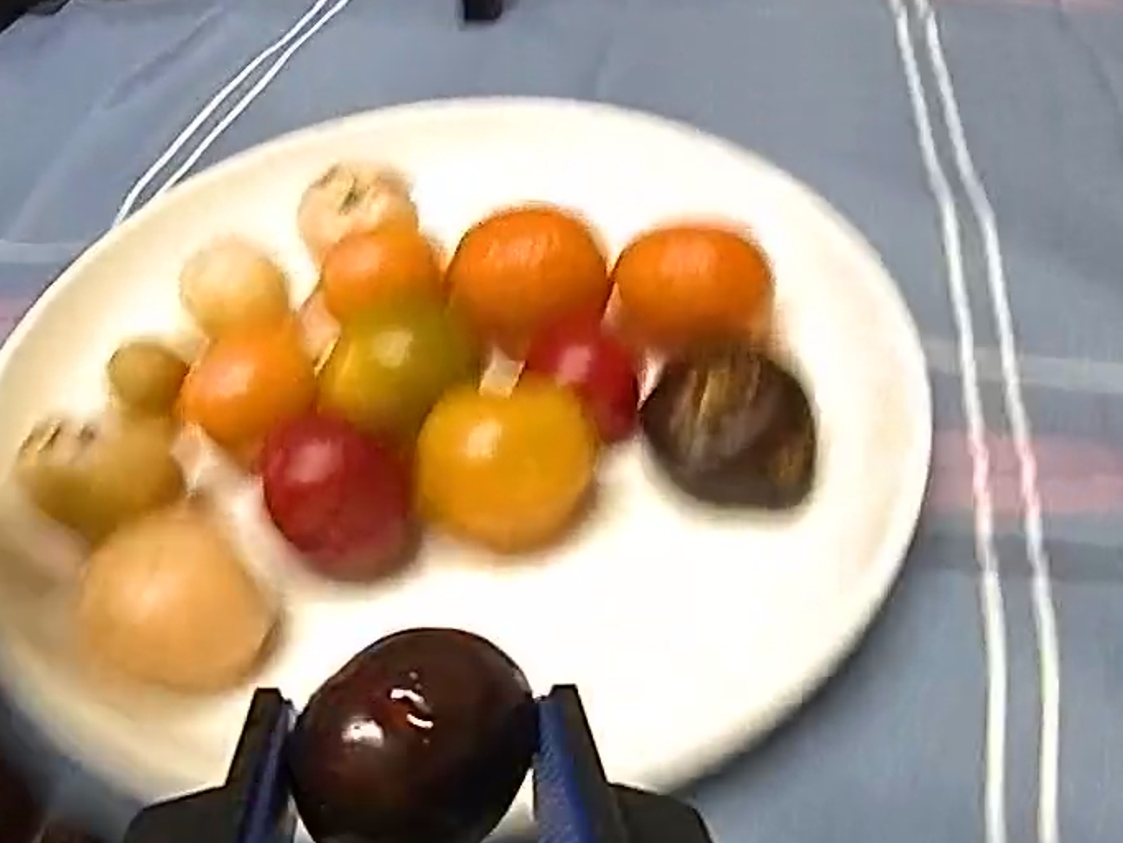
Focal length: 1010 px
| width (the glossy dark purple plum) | 1.2 inches |
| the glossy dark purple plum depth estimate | 4.1 inches |
